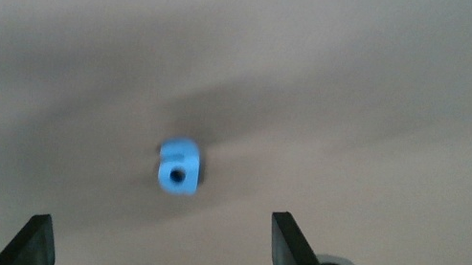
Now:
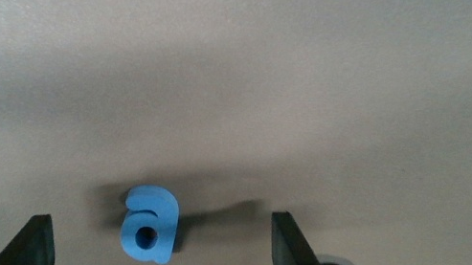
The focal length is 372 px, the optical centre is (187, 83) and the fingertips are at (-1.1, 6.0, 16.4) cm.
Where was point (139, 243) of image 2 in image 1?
[172, 181]
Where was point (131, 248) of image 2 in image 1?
[166, 186]
